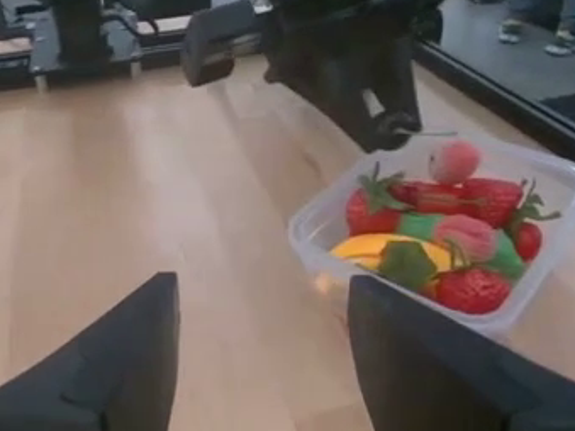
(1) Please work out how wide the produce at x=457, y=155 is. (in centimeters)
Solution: 3.1
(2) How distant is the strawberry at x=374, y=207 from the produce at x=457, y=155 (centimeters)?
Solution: 7.6
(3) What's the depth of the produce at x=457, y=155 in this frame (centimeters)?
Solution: 35.4
